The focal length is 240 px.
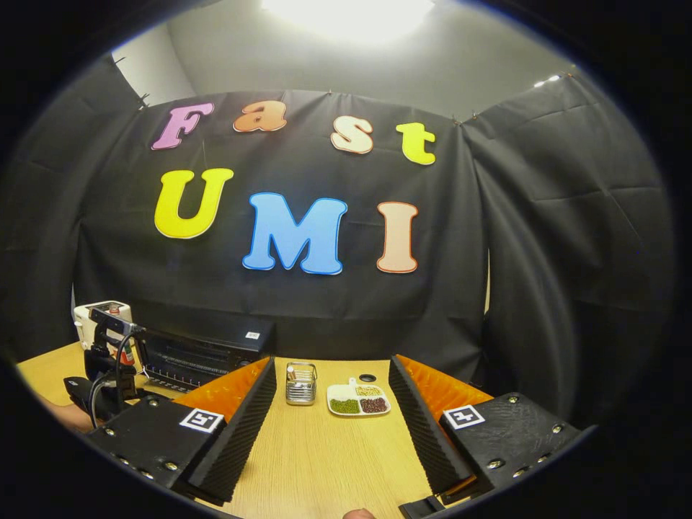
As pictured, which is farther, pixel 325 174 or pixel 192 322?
pixel 325 174

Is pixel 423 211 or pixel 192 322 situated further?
pixel 423 211

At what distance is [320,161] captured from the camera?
0.819m

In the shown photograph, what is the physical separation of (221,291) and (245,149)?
25.18 inches

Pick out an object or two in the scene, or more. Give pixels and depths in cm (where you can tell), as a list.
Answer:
- black cloth wall (313, 316): 75.8 cm
- pale grey wall (362, 65)

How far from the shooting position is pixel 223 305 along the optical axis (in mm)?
714

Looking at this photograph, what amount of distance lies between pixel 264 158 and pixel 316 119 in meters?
0.327

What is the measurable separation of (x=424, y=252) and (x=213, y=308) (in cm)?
80.7

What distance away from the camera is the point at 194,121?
71.4cm

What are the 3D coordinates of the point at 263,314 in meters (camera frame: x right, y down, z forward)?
(-0.278, 0.213, 0.732)

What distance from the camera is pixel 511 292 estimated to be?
0.716 m

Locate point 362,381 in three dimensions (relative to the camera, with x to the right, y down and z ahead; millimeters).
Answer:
(53, 398, 583)

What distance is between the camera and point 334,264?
0.781 meters

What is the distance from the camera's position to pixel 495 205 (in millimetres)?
828

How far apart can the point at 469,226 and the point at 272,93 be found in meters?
1.193

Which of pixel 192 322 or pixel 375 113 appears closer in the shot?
pixel 192 322

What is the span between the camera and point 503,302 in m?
0.742

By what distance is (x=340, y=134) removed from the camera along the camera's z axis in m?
0.853
